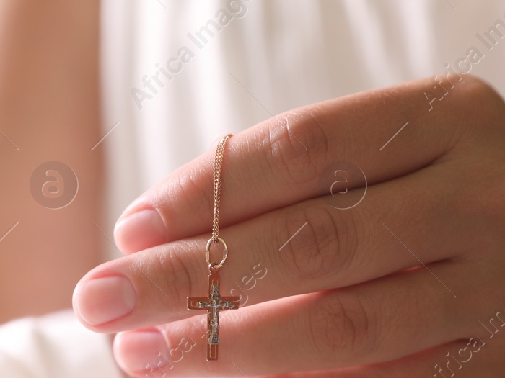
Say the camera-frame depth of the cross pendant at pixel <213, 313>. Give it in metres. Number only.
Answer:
0.196
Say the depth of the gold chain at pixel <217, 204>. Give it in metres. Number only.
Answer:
0.196
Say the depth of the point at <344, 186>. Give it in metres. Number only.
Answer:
0.203
